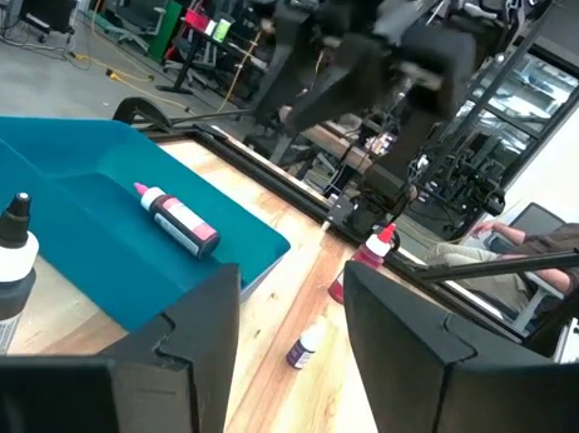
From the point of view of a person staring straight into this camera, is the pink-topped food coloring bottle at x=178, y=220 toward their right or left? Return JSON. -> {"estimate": "right"}
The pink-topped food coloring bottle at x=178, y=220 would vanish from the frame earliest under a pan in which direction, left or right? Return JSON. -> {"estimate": "right"}
